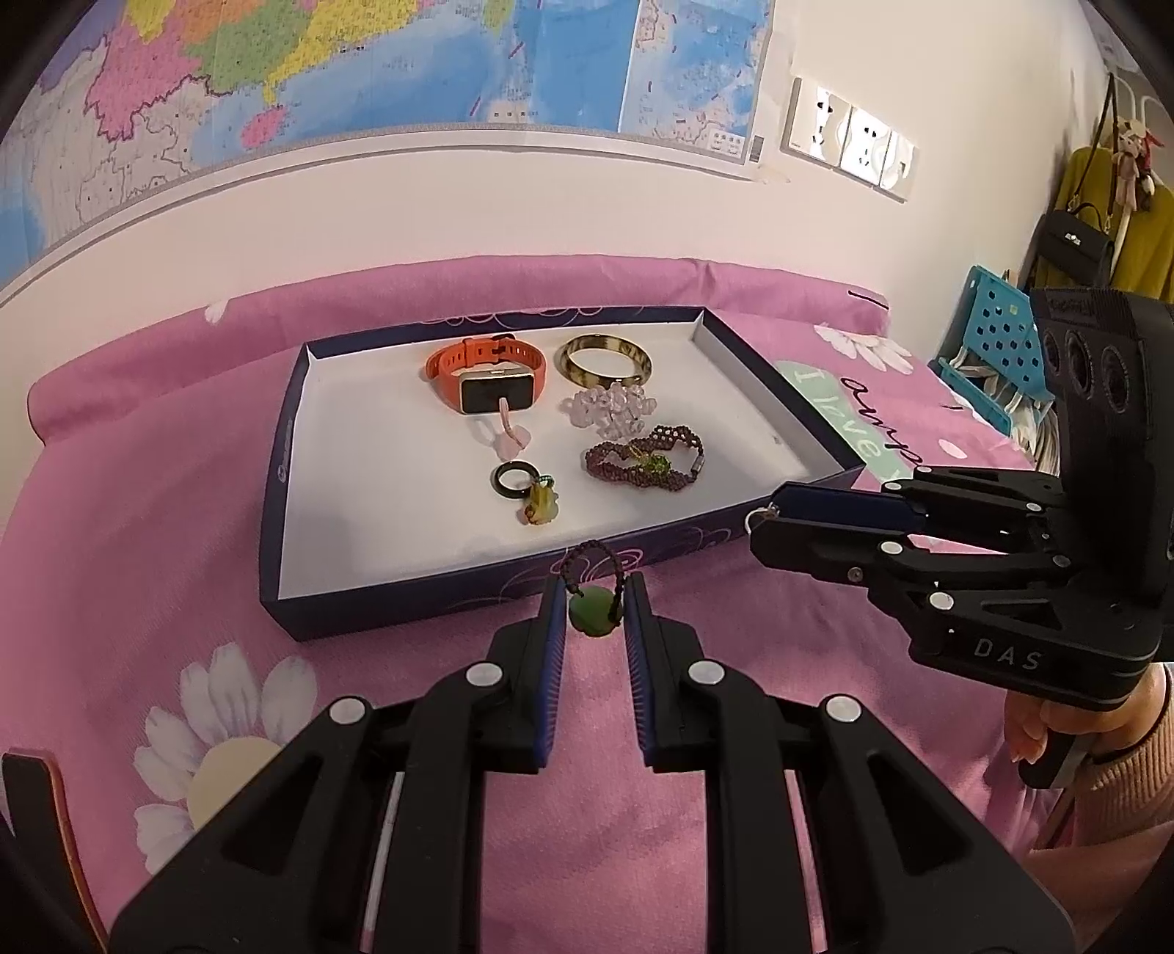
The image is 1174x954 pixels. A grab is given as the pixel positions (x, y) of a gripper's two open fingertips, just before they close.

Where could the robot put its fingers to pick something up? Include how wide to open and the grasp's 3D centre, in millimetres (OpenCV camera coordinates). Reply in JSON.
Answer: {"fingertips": [[499, 511], [577, 503]], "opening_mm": 37, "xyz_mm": [-24, 15, 205]}

